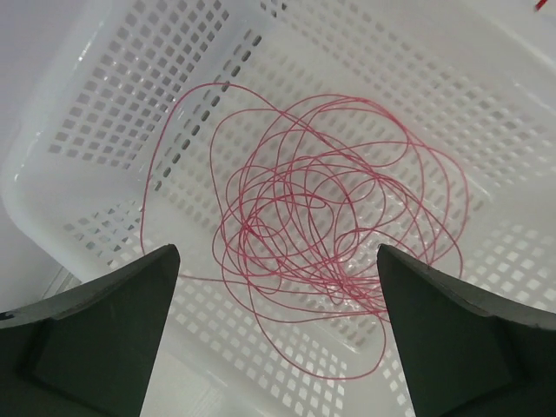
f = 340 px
<question>How far away does the white perforated basket located at (104, 104) sit from the point where this was shot? Give it in centimetres. Format: JSON</question>
<answer>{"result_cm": 24.9}</answer>
<question>Based on this photo, what's the distance between the surface at (530, 171) and the white perforated basket located at (104, 104)? Give it in centimetres. Format: JSON</question>
<answer>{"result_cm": 31.0}</answer>
<question>How far into the scene is the surface at (49, 323), counting from the camera? Give it in centimetres. Format: JSON</question>
<answer>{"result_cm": 6.9}</answer>
<question>how far away is the surface at (530, 171) from the camera in this shot
Give it in centimetres. Format: JSON</question>
<answer>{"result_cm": 23.7}</answer>
<question>Give me the depth of the surface at (187, 267). Give it in centimetres. Format: JSON</question>
<answer>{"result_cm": 30.1}</answer>
<question>What's the depth of the surface at (433, 265) in this frame? Give it in centimetres. Format: JSON</question>
<answer>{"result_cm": 29.6}</answer>
<question>If you stretched a string from the surface at (136, 291) straight to the surface at (433, 265), how long would it be? Give it in centimetres. Format: JSON</question>
<answer>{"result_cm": 26.1}</answer>
